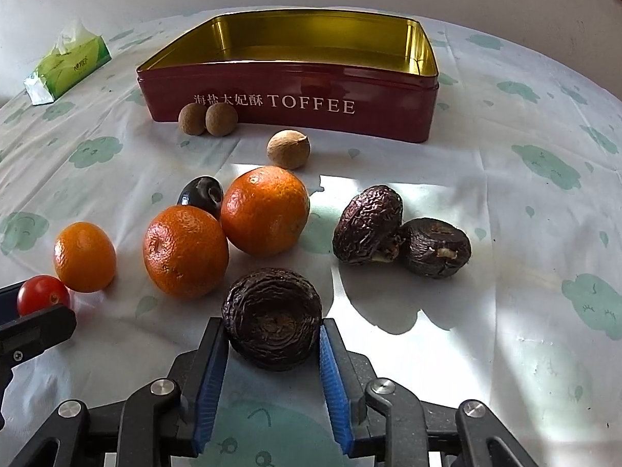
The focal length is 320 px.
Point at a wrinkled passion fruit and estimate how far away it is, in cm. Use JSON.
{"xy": [365, 235], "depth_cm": 12.5}
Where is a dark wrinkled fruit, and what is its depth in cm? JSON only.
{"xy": [271, 311], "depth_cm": 11.1}
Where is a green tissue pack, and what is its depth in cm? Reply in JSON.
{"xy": [80, 52], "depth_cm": 36.6}
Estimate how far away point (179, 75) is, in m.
0.204
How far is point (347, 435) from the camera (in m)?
0.066
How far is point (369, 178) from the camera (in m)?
0.178
